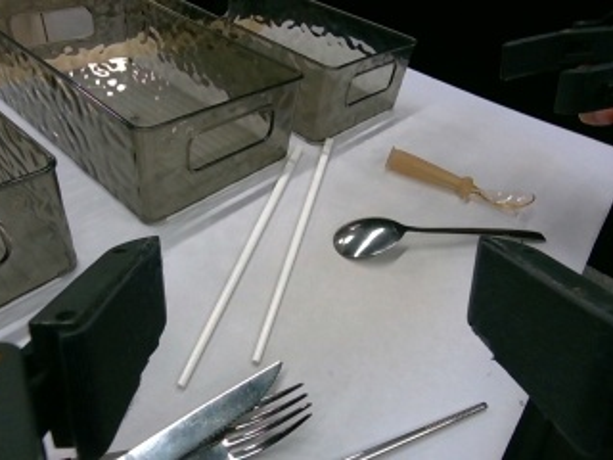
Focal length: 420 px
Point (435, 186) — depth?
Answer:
Approximately 38.2 cm.
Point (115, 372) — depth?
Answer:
Approximately 7.1 cm.
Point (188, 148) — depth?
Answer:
Approximately 27.0 cm.
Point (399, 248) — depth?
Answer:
Approximately 31.4 cm.
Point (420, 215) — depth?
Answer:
Approximately 34.8 cm.
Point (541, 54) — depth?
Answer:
Approximately 29.4 cm.
